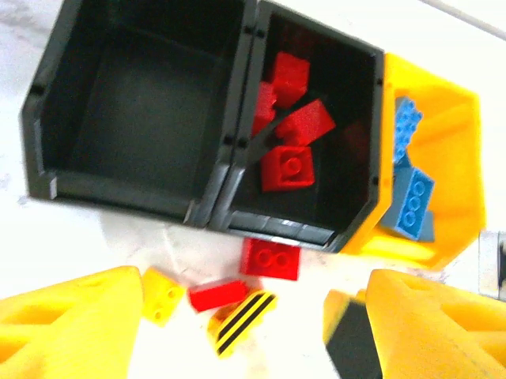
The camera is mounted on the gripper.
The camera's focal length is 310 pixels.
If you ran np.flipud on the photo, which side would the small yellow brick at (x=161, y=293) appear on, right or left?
left
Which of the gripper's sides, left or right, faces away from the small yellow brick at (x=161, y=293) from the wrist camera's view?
right
